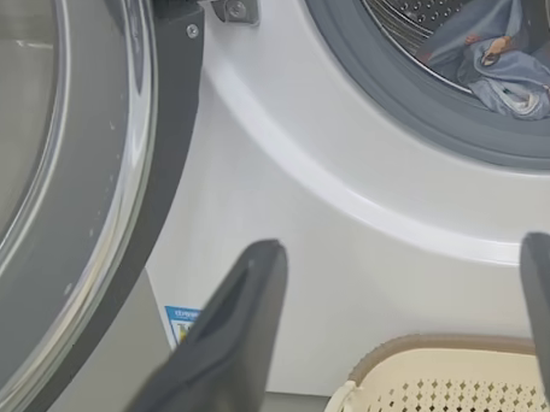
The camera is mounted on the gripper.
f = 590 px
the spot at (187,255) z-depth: 0.476 meters
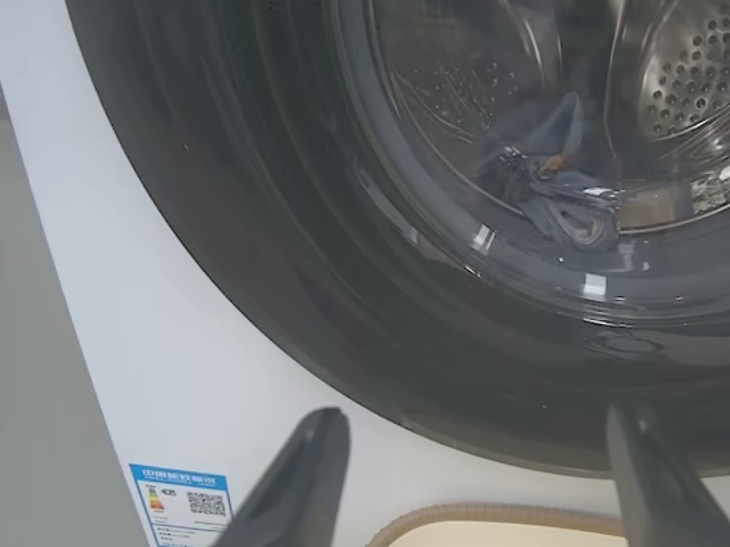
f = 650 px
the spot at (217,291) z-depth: 0.357 meters
